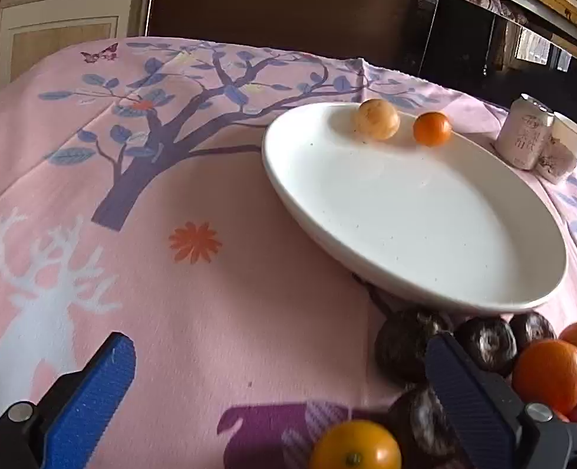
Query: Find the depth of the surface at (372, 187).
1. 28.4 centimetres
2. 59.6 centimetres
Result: 1.
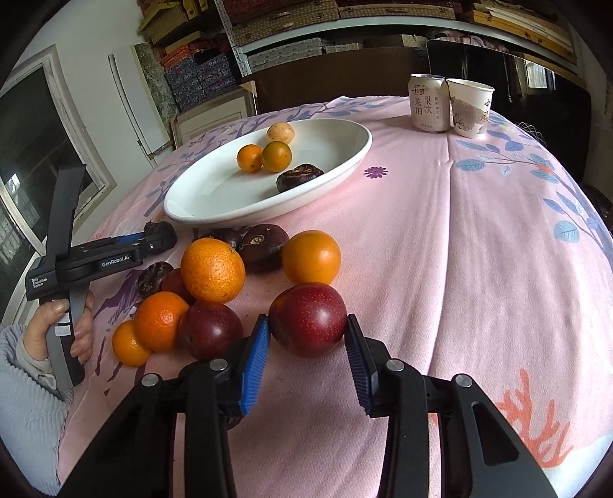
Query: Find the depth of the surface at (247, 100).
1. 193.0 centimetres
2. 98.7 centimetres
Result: 2.
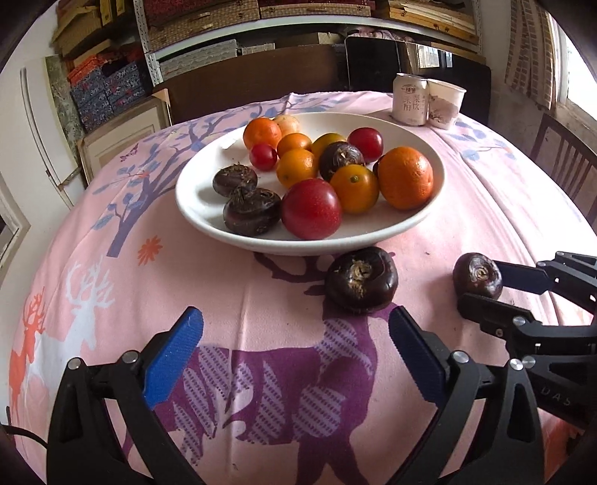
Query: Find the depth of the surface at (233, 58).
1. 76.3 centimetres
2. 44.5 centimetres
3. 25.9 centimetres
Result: 1.
